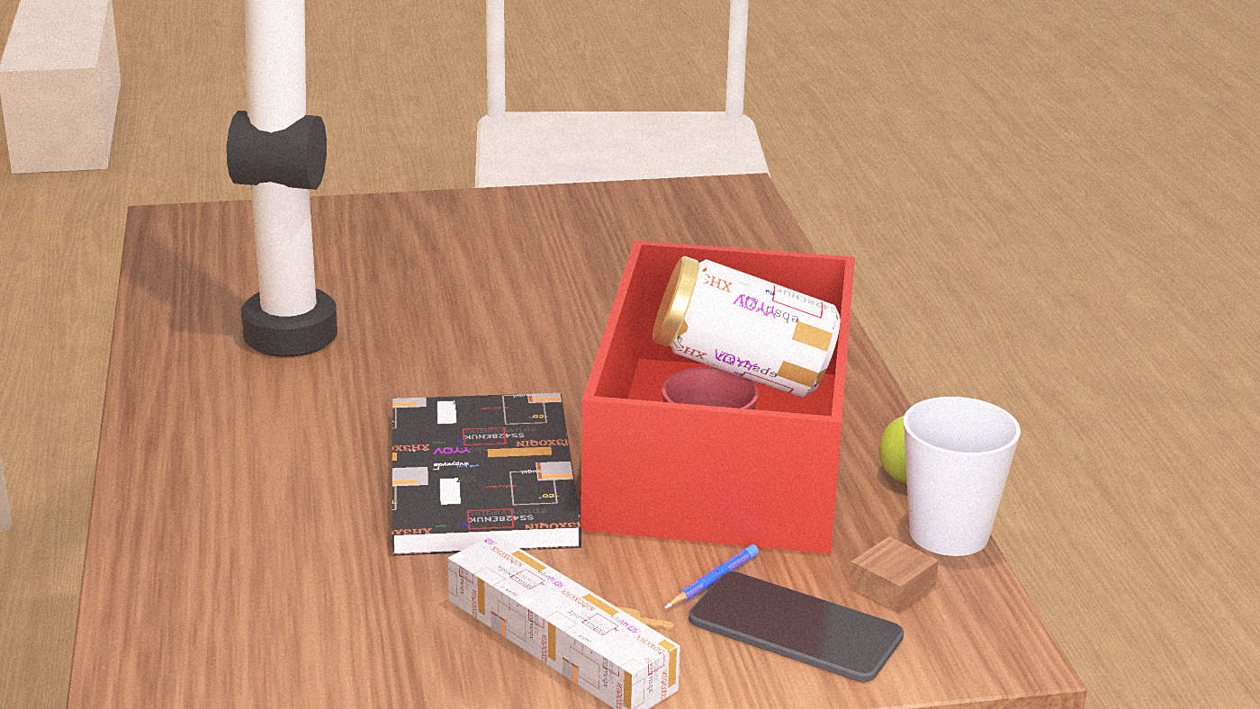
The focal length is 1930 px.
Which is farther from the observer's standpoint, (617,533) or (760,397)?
(760,397)

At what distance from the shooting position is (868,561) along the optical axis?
4.822ft

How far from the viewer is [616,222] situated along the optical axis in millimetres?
2079

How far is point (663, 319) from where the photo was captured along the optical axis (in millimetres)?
1565

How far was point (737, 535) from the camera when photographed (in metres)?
1.529

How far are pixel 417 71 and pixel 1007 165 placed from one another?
4.637 feet

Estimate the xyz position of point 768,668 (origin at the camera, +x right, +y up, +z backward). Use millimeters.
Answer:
(100, -226, -1393)

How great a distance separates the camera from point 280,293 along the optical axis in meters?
1.781

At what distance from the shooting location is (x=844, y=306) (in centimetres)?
164.2

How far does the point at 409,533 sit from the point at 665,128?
1626 millimetres

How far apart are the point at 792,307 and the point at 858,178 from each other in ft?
8.301

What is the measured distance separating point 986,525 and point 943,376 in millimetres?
1797

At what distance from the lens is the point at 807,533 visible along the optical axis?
1.518 meters

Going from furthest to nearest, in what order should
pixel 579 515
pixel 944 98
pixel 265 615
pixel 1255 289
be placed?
pixel 944 98 > pixel 1255 289 > pixel 579 515 > pixel 265 615

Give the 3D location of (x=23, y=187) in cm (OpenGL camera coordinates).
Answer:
(-123.4, 34.0, -393.0)

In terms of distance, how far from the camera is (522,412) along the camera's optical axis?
65.85 inches
